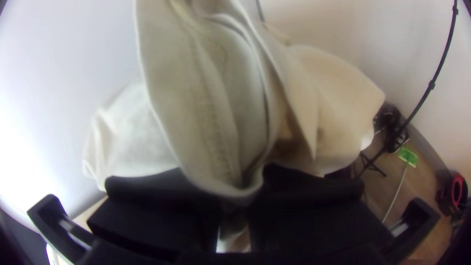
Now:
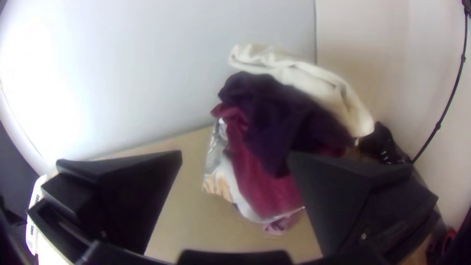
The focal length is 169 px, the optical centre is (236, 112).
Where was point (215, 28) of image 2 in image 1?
[119, 46]
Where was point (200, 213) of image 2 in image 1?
out of view
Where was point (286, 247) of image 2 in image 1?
out of view
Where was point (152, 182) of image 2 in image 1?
on the gripper
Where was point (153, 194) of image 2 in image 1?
on the gripper
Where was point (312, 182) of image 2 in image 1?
on the gripper
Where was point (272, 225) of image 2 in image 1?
out of view
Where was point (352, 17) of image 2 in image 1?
out of view
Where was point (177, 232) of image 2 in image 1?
out of view
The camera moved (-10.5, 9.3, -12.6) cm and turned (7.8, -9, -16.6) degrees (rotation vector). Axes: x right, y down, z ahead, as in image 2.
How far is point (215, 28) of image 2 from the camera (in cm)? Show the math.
Match in image 1: (119, 46)
Lens distortion: too large to triangulate
Depth by eye: about 48.2 cm
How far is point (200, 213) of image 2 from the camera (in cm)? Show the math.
Match in image 1: out of view, so can't triangulate
Depth by eye: about 33.1 cm
